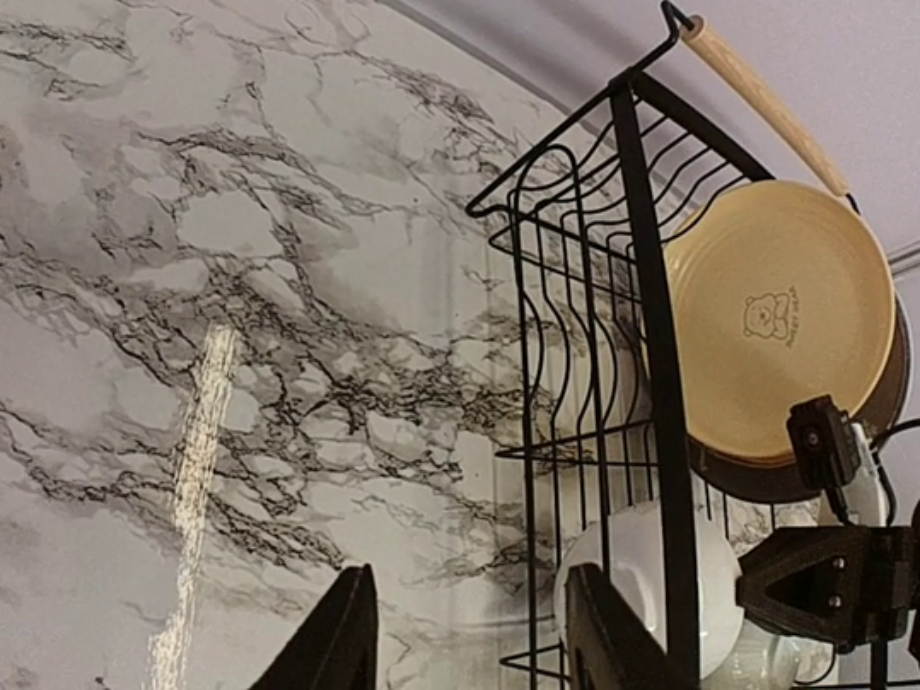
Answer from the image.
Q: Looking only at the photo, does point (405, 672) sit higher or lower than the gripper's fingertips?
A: Lower
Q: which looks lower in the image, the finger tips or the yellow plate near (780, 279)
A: The finger tips
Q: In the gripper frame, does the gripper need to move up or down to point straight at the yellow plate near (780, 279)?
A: Down
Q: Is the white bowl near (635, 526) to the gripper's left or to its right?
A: Right
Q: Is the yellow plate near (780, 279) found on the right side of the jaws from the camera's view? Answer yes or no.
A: Yes
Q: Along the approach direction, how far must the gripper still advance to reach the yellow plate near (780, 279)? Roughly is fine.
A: Around 28 cm
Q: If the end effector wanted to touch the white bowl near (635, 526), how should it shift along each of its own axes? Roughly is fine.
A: Right: 8 cm, down: 13 cm, forward: 13 cm
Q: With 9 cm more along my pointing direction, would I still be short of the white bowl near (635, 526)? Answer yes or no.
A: Yes
